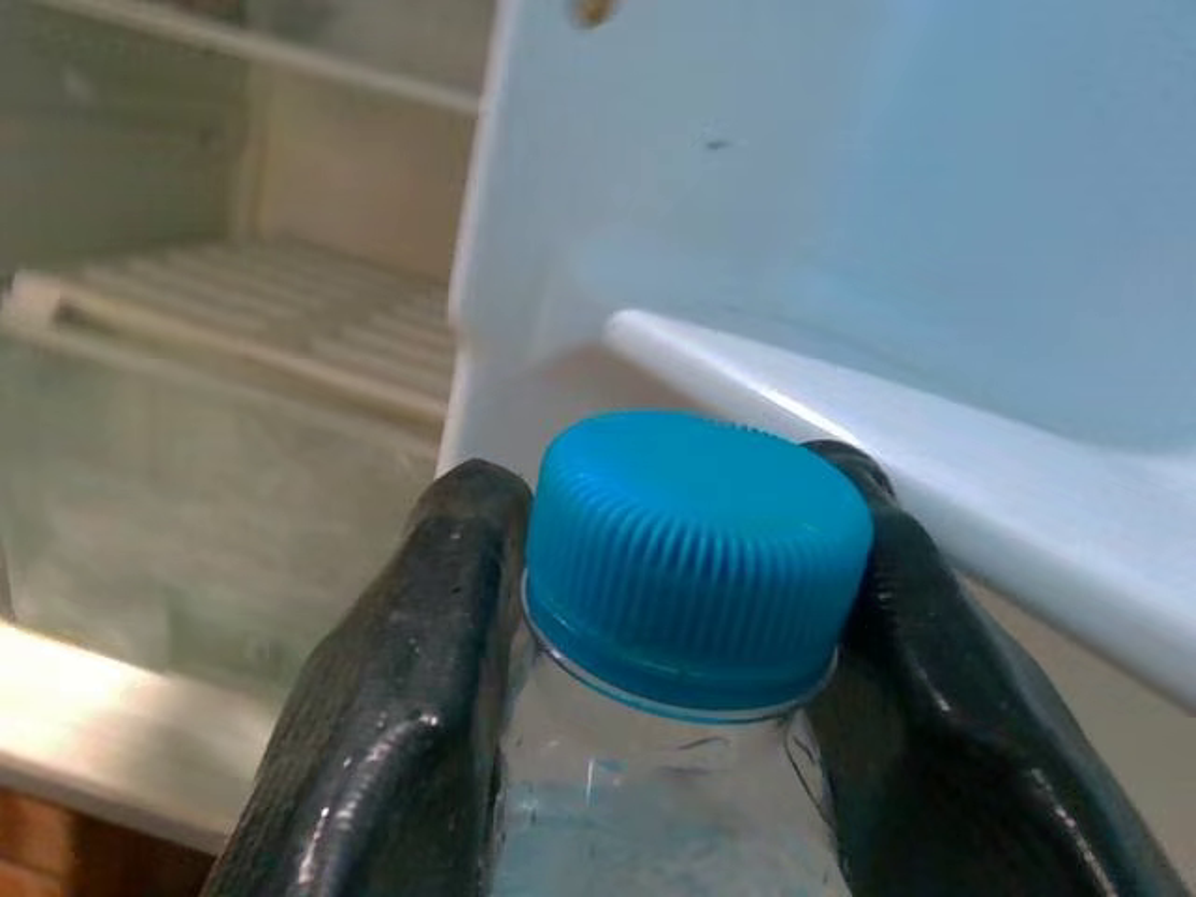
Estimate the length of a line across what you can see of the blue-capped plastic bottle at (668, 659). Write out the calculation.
True span ≈ 2.7 cm
Opposite edges: (526, 651), (830, 670)
Span in the image = √((830 − 526)² + (670 − 651)²) = 305 px
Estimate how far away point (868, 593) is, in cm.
6.8
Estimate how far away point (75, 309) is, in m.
0.402
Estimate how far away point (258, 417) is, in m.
0.414
